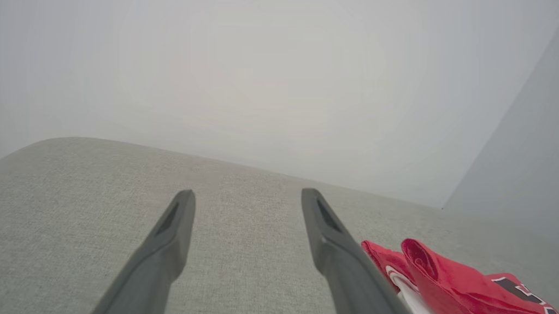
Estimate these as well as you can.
viewer distance to point <268, 6>:
53.0 cm
estimated 3D distance, point <245, 143> to point <333, 175>:
25.1 cm
depth to point <394, 236>:
37.0 cm
